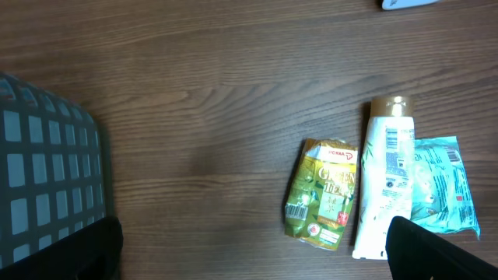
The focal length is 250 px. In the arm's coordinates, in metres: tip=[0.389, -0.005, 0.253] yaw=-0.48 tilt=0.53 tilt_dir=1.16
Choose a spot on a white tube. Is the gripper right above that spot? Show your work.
White tube: pixel (390, 141)
Going straight down, the gripper lands at: (257, 179)
Error right in the image: about 0.161 m
Error up in the image: about 0.050 m
Image right, in the arm's axes = (cos(yaw), sin(yaw)) = (cos(-0.48), sin(-0.48)) = (0.887, -0.462)
Image up, in the arm's axes = (-sin(yaw), cos(yaw)) = (0.462, 0.887)
Move = error right * image right + error up * image up = 0.161 * (0.887, -0.462) + 0.050 * (0.462, 0.887) = (0.166, -0.030) m
Target = tip + move = (0.389, -0.005) + (0.166, -0.030) = (0.555, -0.035) m
Distance to move = sqrt(0.166^2 + (-0.030)^2) = 0.169 m
Lined up (within 0.02 m)? 0.169 >= 0.02, so no
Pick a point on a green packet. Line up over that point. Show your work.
Green packet: pixel (319, 205)
Going straight down, the gripper lands at: (257, 179)
Error right in the image: about 0.077 m
Error up in the image: about -0.029 m
Image right, in the arm's axes = (cos(yaw), sin(yaw)) = (cos(-0.48), sin(-0.48)) = (0.887, -0.462)
Image up, in the arm's axes = (-sin(yaw), cos(yaw)) = (0.462, 0.887)
Move = error right * image right + error up * image up = 0.077 * (0.887, -0.462) + (-0.029) * (0.462, 0.887) = (0.055, -0.061) m
Target = tip + move = (0.389, -0.005) + (0.055, -0.061) = (0.444, -0.066) m
Distance to move = sqrt(0.055^2 + (-0.061)^2) = 0.082 m
Lined up before the move (within 0.02 m)? 0.082 >= 0.02, so no
